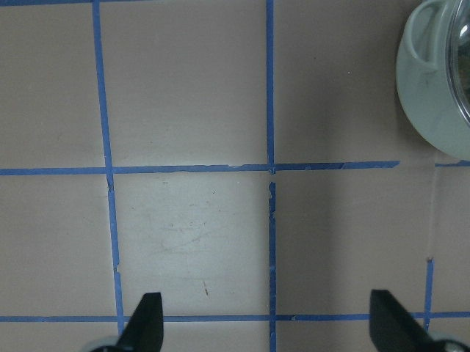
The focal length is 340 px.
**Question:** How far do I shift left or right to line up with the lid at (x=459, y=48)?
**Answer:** 22.2 centimeters right

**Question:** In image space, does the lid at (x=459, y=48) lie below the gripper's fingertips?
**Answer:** no

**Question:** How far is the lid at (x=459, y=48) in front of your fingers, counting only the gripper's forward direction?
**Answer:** about 22.2 centimeters

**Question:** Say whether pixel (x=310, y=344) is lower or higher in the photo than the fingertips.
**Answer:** lower

